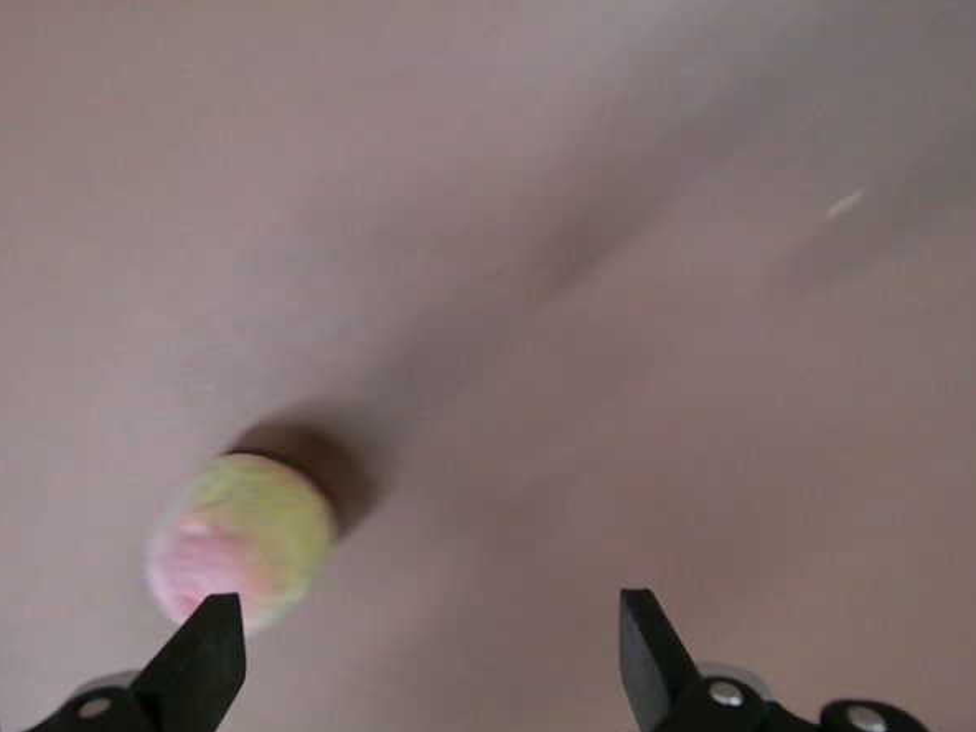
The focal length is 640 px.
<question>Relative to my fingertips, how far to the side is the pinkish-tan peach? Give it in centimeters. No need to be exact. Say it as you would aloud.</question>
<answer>eight centimetres left</answer>
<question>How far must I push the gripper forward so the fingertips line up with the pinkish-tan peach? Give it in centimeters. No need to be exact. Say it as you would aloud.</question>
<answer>nine centimetres</answer>
